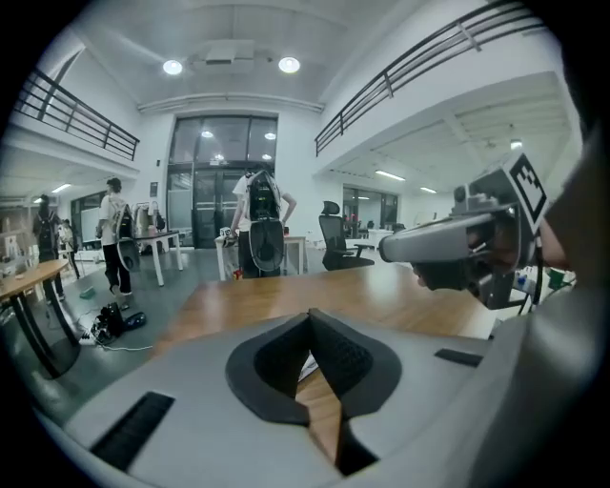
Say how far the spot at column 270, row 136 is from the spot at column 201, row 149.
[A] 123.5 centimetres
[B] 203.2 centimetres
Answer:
B
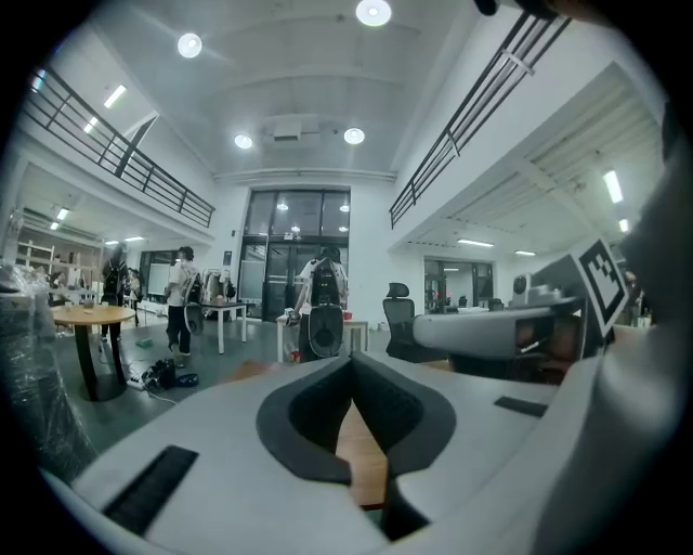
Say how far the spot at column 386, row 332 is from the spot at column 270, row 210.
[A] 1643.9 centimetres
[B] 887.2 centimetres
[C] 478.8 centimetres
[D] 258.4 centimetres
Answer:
C
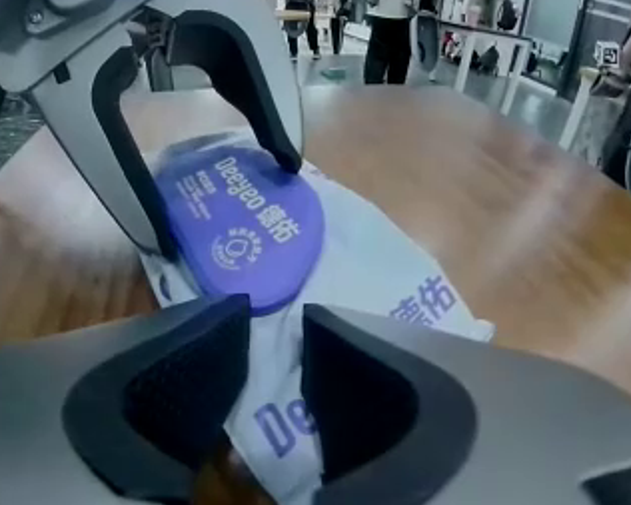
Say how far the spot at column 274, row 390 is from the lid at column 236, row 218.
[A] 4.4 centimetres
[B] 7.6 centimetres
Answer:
B
